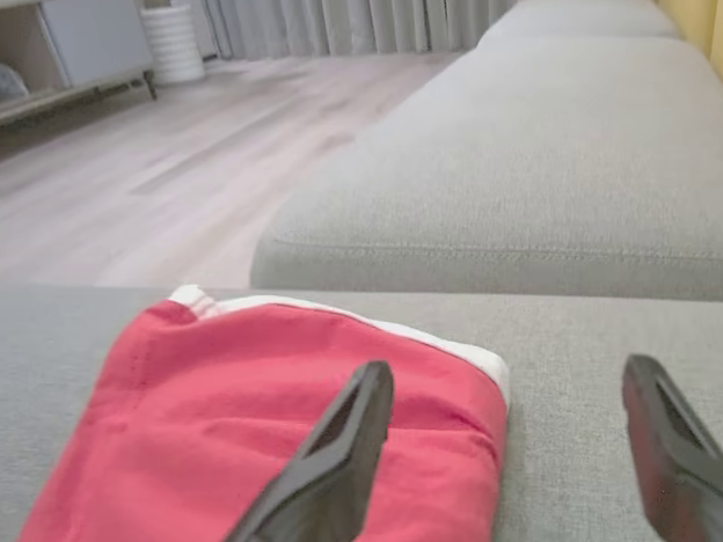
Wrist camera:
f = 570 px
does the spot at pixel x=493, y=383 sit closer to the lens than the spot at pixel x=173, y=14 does Yep
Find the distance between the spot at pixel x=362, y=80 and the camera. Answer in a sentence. The depth is 3.00 metres.
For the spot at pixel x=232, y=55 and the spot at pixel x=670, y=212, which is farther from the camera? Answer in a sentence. That would be the spot at pixel x=232, y=55.
